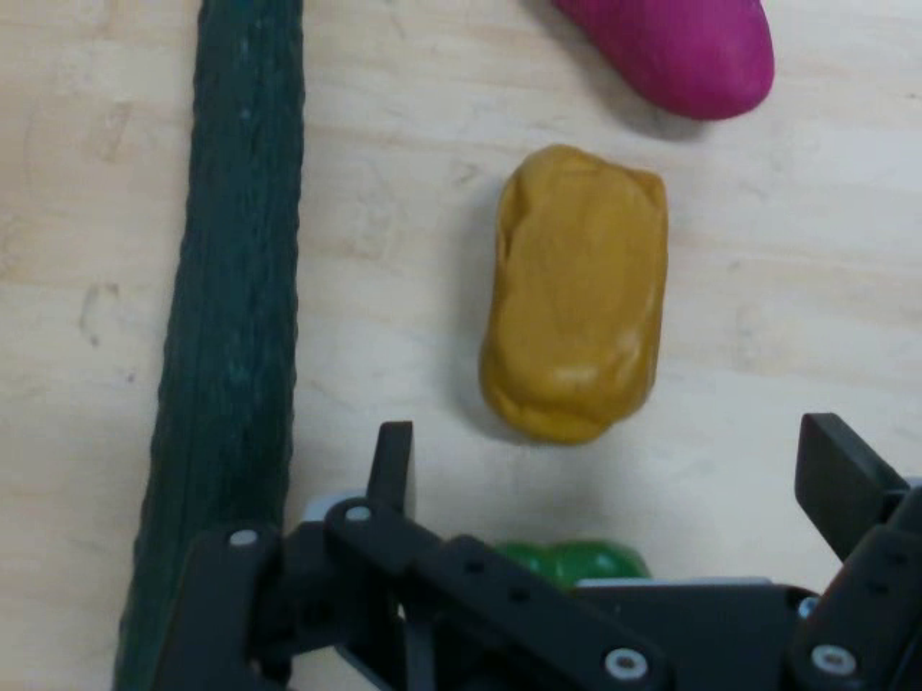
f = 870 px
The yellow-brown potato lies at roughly 24.6 cm from the camera.
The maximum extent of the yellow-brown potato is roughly 8.6 cm.
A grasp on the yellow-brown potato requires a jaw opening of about 4.9 cm.
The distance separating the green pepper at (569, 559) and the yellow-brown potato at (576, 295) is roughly 7.3 cm.
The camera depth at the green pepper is 22.2 cm.
